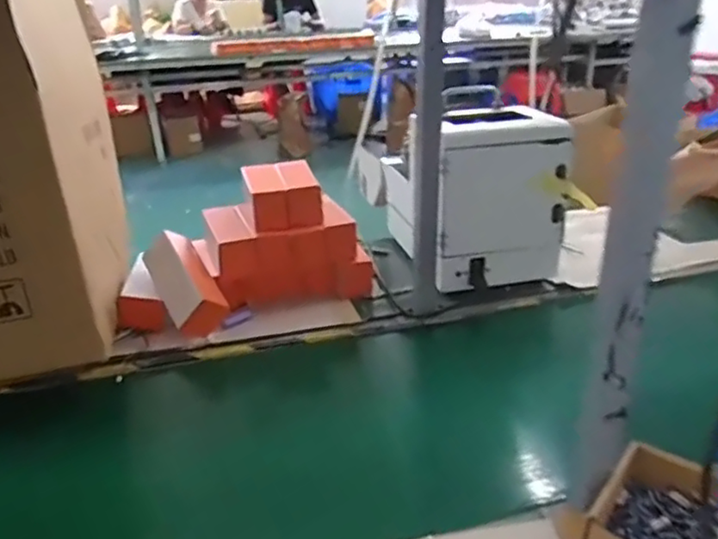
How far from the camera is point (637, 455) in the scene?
65.1 centimetres

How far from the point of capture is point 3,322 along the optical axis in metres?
0.78

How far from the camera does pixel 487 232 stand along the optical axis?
1.04 metres

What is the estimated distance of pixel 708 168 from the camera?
4.646ft

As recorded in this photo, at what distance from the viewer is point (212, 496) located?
0.87m

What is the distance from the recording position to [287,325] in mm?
995

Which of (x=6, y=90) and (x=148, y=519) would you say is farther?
(x=148, y=519)

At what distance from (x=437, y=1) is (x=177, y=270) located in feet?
1.73

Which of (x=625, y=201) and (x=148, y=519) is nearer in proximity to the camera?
(x=625, y=201)

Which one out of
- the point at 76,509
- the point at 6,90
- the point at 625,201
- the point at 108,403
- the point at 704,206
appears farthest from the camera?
the point at 704,206

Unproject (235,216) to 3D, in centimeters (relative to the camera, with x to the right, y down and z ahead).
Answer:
(-21.1, -9.1, 109.4)

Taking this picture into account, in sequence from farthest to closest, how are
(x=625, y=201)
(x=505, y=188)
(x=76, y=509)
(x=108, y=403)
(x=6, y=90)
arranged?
1. (x=505, y=188)
2. (x=108, y=403)
3. (x=76, y=509)
4. (x=6, y=90)
5. (x=625, y=201)

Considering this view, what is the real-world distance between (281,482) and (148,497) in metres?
0.18

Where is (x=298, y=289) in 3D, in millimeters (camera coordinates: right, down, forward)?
(-101, 34, 1060)

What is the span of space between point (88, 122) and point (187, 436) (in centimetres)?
51.6

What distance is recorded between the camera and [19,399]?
0.93m

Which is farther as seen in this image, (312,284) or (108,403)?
(312,284)

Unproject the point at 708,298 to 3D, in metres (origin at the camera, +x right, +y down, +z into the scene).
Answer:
(0.599, 0.049, 1.097)

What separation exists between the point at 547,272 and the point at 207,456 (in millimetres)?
610

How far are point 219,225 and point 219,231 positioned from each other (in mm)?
20

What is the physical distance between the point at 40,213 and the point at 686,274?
3.290 feet

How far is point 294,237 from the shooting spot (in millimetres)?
1028

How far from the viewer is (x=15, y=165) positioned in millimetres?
730
